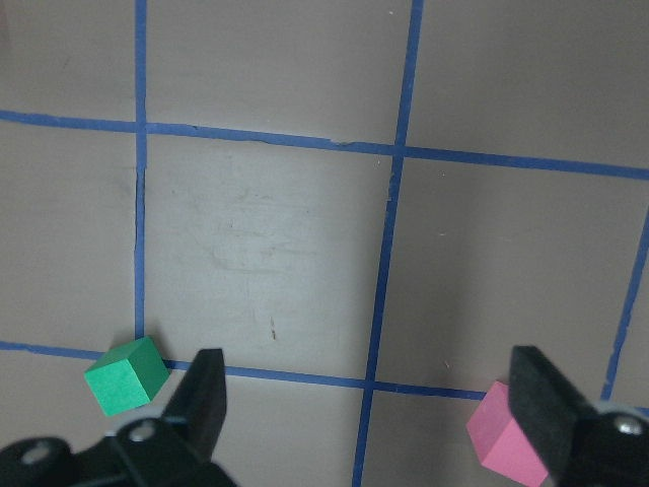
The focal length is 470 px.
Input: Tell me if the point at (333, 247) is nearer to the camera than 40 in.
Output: Yes.
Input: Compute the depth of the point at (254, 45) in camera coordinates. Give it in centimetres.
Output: 41.4
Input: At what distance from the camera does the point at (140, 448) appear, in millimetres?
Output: 94
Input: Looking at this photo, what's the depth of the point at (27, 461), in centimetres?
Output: 9.0
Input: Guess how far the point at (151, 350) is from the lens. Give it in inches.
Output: 18.7
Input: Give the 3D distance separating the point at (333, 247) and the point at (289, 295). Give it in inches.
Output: 2.6
